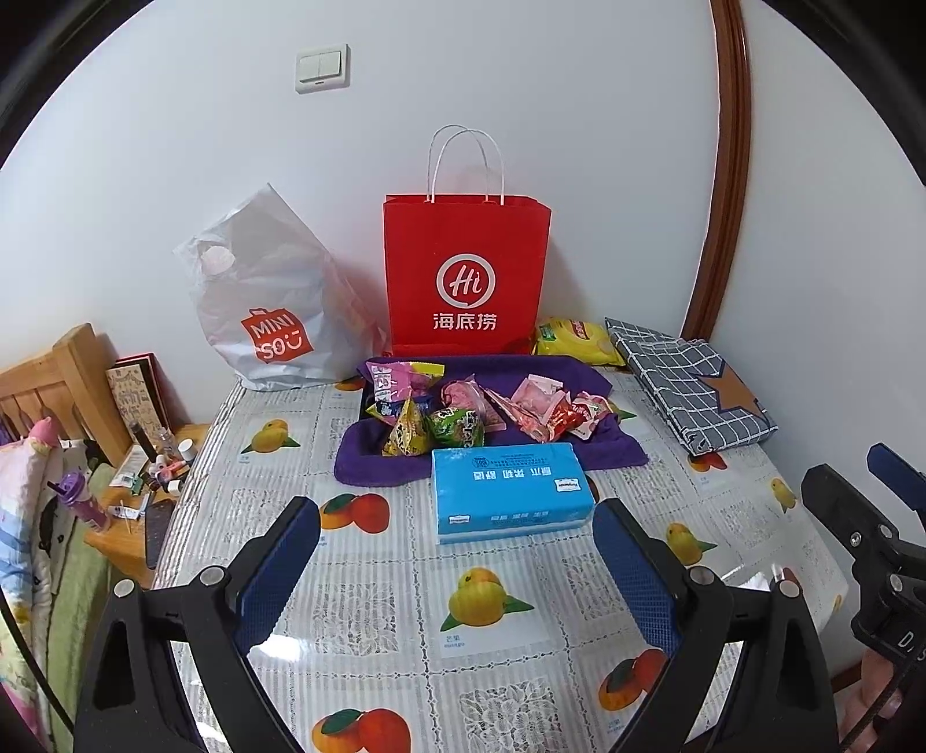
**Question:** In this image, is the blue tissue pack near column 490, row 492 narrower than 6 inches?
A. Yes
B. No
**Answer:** A. Yes

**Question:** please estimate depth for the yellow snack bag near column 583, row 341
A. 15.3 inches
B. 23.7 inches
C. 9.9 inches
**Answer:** B. 23.7 inches

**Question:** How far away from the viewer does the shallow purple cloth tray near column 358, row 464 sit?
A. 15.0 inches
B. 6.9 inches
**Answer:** A. 15.0 inches

